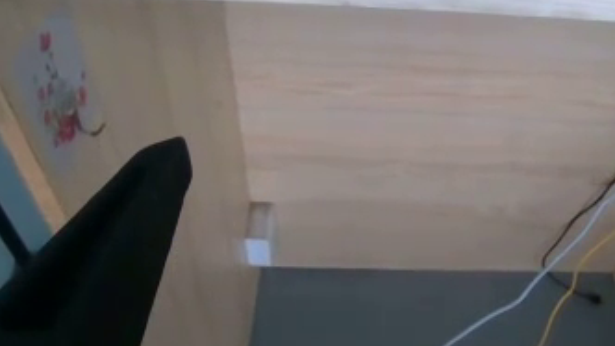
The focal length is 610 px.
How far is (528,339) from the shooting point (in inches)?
44.87

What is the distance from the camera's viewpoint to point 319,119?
0.964 metres

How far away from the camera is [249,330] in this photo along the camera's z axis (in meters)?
1.158

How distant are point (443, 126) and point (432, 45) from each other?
15.6 centimetres

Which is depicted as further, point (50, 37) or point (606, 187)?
point (606, 187)

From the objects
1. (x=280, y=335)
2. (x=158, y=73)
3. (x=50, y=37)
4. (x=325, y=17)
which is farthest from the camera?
(x=280, y=335)

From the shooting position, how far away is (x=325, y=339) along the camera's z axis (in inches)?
46.09

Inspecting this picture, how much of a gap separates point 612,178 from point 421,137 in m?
0.356

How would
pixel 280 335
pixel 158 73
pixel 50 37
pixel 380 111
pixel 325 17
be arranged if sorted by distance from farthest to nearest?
pixel 280 335
pixel 380 111
pixel 325 17
pixel 158 73
pixel 50 37

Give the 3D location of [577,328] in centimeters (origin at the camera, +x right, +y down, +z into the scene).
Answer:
(53.0, 30.6, 114.9)

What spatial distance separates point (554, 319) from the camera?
1.163 metres

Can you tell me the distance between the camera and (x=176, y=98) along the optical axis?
0.613 m

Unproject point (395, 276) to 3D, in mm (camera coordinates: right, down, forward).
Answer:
(182, 212, 1237)

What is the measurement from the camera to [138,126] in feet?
1.650

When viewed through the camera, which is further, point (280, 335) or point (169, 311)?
point (280, 335)

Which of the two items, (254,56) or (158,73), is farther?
(254,56)

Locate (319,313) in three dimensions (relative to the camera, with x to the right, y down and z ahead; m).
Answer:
(0.028, 0.275, 1.204)

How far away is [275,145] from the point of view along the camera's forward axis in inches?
39.80

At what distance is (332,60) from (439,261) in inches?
20.99

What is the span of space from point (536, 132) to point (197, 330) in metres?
0.595

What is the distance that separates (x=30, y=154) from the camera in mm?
340

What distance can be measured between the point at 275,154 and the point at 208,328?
1.072 feet

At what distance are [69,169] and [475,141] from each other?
726 millimetres
